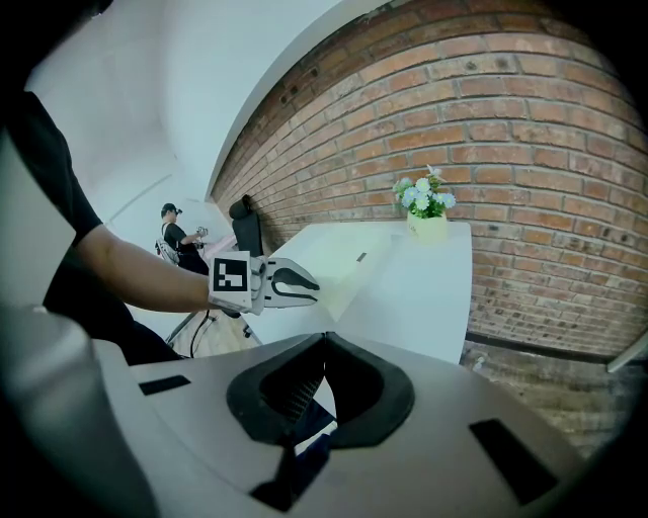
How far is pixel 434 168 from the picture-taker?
367mm

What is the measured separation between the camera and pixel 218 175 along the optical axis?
1.321 m

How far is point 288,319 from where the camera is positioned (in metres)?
0.402

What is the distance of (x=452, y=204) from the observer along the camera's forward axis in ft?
1.003

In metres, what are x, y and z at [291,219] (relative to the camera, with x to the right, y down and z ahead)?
(-0.234, -0.290, 1.052)

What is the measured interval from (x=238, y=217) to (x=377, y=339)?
147.9cm

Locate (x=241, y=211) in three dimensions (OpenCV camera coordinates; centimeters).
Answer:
(-72.7, -42.4, 122.6)

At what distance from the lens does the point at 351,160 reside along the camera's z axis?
1.706 feet

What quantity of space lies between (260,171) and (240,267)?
3.127 feet

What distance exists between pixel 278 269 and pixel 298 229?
0.826m

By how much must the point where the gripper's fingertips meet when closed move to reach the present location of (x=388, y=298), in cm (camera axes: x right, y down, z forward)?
(15.1, 3.4, 21.9)

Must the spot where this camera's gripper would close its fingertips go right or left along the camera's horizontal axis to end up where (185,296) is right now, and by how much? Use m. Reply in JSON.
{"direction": "left", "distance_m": 0.266}

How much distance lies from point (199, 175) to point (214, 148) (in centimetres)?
85.9

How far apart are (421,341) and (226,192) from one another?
6.794 ft

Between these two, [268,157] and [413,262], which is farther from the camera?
[268,157]

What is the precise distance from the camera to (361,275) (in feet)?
1.325

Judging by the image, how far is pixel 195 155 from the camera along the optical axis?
1041 mm

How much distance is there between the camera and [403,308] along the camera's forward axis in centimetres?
29.1

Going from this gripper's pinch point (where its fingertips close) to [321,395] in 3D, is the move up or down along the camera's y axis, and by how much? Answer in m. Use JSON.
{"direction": "down", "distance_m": 0.180}

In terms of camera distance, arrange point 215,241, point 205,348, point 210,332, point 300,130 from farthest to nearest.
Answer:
point 215,241 > point 210,332 > point 205,348 > point 300,130

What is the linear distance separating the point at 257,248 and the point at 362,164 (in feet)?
3.456

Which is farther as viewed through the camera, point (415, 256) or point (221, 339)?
point (221, 339)

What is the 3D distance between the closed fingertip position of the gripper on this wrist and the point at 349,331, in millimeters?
227

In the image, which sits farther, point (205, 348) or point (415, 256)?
point (205, 348)

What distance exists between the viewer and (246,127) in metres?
0.693

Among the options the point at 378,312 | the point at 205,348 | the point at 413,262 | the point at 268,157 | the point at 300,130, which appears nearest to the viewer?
the point at 378,312

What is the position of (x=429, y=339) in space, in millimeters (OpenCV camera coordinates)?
(183, 138, 219)
